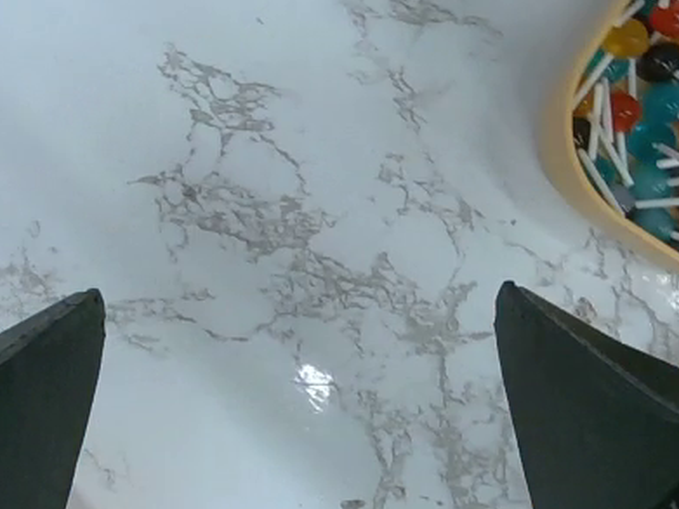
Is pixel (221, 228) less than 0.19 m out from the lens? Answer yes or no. no
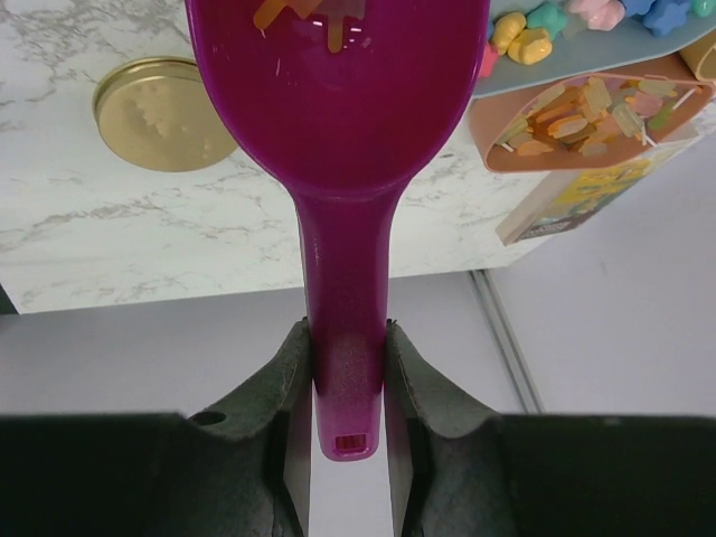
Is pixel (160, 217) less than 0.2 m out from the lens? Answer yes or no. no
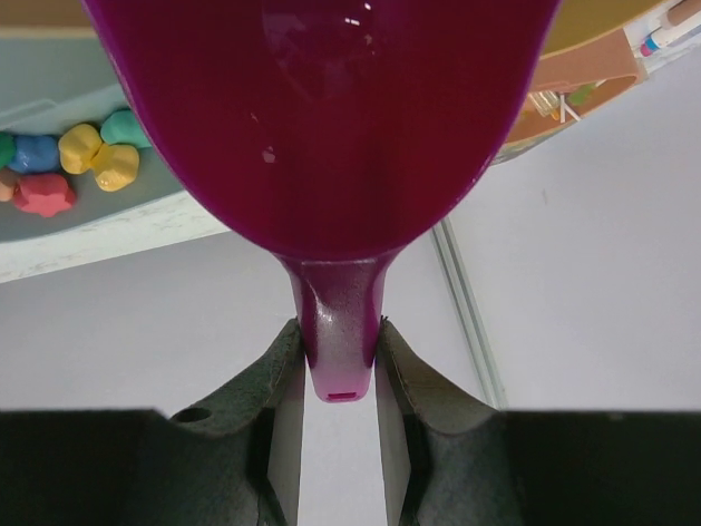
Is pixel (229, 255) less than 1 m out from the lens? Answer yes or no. yes
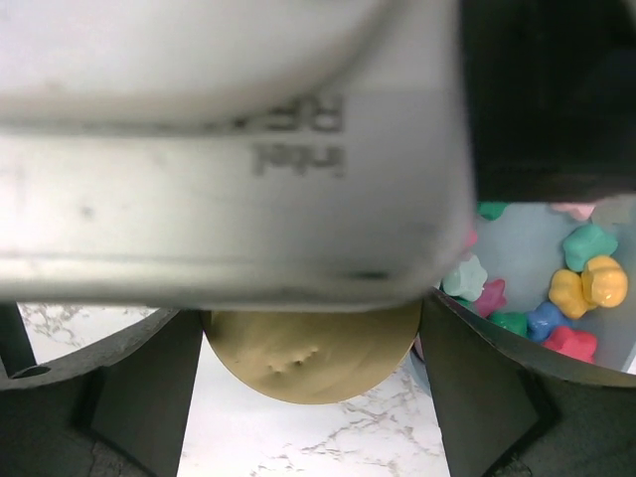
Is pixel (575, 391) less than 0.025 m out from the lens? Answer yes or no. no
